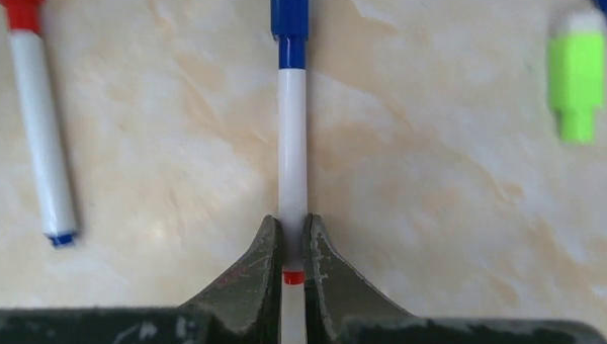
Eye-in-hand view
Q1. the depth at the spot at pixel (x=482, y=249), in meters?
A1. About 0.152 m.

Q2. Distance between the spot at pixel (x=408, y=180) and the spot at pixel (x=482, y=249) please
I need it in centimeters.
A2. Straight line: 3.6 cm.

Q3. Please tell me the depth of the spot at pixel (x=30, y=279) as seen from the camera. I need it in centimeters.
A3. About 15.6 cm.

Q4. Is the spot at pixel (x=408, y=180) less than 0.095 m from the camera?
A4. no

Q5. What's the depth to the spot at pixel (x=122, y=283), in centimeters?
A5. Approximately 15.6 cm.

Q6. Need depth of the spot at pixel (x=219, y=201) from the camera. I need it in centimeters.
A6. 15.3 cm from the camera.

